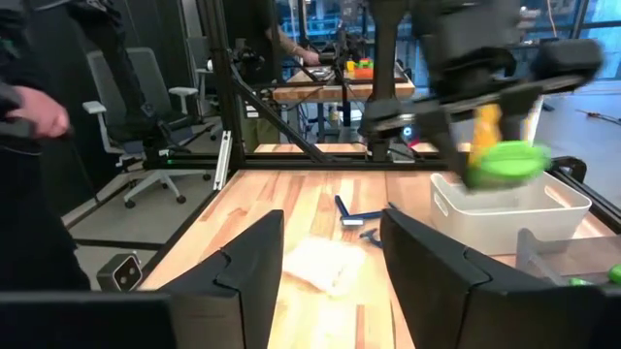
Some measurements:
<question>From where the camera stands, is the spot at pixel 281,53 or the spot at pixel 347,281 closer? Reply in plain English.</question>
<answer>For the spot at pixel 281,53 versus the spot at pixel 347,281, closer to the camera is the spot at pixel 347,281.</answer>
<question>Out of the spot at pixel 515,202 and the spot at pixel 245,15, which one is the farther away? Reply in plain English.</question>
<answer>For the spot at pixel 515,202 versus the spot at pixel 245,15, the deeper object is the spot at pixel 245,15.</answer>
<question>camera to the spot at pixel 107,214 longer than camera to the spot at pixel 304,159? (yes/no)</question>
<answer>yes</answer>
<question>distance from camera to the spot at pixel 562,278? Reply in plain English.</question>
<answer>The spot at pixel 562,278 is at a depth of 32.5 centimetres.</answer>
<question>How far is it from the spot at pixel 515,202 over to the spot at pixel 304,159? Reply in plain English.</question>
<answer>The segment joining the spot at pixel 515,202 and the spot at pixel 304,159 has a length of 46.9 centimetres.</answer>
